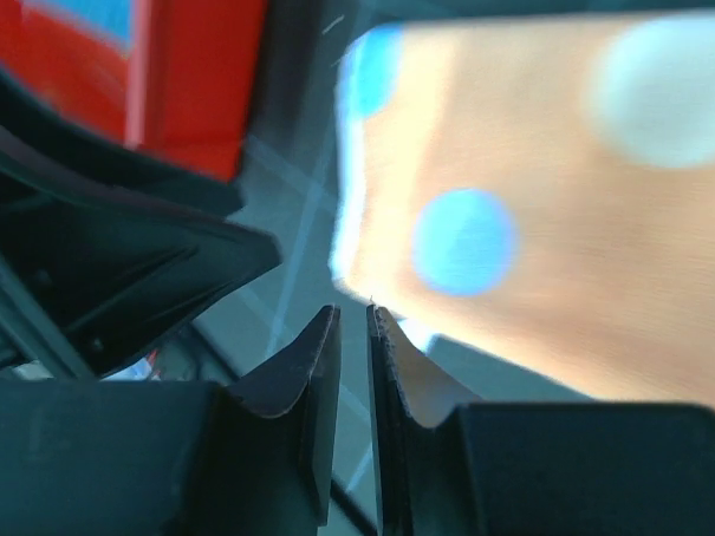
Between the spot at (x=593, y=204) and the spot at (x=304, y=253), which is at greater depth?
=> The spot at (x=304, y=253) is further.
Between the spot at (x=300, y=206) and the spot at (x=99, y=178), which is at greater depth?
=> The spot at (x=300, y=206) is further.
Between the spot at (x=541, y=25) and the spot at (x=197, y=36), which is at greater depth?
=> The spot at (x=197, y=36) is further.
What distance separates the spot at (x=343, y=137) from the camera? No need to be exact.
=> It's roughly 247 mm from the lens.
